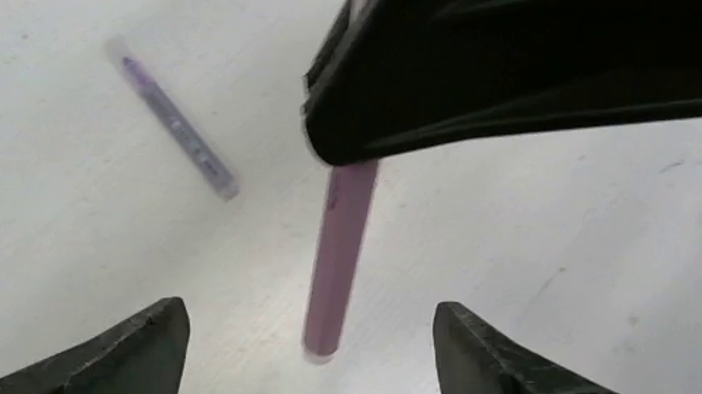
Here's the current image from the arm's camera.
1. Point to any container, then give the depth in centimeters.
I don't see the container anywhere in the frame.
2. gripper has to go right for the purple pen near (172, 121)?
no
